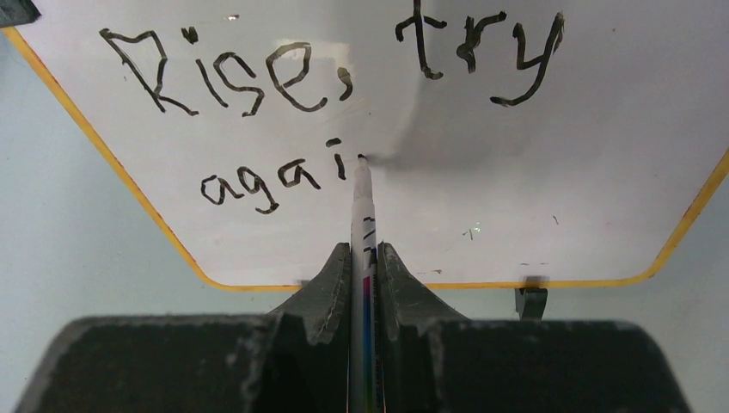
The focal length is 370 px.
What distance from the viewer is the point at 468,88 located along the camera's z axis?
148 millimetres

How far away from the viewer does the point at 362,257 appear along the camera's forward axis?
0.423 feet

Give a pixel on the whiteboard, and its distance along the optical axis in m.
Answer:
[533, 198], 0.186 m

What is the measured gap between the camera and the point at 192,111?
0.547ft

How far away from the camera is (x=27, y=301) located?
0.326 m

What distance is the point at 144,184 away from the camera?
0.203 m

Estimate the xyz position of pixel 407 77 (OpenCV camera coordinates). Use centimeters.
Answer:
(1.6, -5.2, 14.7)

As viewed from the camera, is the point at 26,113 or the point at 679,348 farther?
the point at 26,113

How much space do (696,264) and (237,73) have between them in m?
0.302

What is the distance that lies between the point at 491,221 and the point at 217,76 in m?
0.152

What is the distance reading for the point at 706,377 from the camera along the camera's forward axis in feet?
0.782

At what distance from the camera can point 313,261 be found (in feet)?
0.790

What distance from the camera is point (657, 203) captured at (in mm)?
182

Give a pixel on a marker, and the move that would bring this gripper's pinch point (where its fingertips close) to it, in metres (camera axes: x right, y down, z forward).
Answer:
(361, 194), offset (-0.002, -0.023, 0.010)

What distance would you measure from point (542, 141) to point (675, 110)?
50 millimetres

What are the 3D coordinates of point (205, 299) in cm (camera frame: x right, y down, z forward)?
(-13.1, 7.4, 29.9)

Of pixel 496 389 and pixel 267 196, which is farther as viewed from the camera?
pixel 267 196

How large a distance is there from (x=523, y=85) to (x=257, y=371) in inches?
5.80

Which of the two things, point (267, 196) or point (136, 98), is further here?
point (267, 196)
